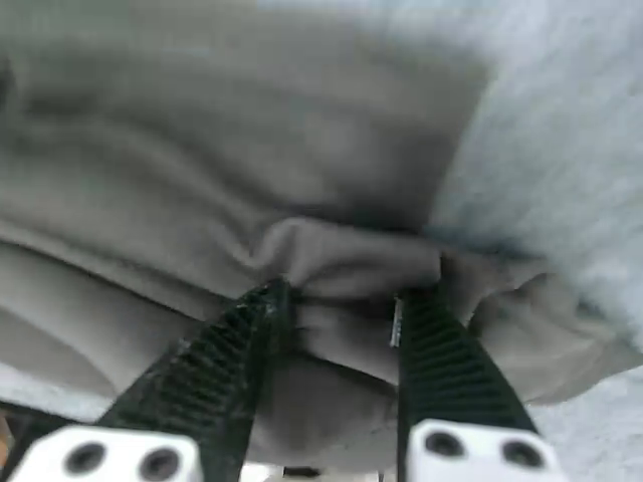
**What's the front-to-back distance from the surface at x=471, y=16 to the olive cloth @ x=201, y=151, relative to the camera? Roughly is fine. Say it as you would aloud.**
Twenty-two millimetres

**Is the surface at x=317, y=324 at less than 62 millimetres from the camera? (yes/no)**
No

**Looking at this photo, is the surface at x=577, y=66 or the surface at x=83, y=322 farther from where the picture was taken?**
The surface at x=83, y=322

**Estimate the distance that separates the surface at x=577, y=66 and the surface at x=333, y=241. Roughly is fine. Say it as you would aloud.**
Sixty-six millimetres

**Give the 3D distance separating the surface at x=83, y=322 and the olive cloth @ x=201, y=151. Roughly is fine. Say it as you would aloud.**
Seventy-four millimetres

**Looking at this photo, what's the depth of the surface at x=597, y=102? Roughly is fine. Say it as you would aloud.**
Ninety-eight millimetres

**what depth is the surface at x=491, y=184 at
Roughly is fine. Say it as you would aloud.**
One hundred fourteen millimetres

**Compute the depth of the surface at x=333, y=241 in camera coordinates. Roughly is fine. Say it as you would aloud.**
One hundred nineteen millimetres

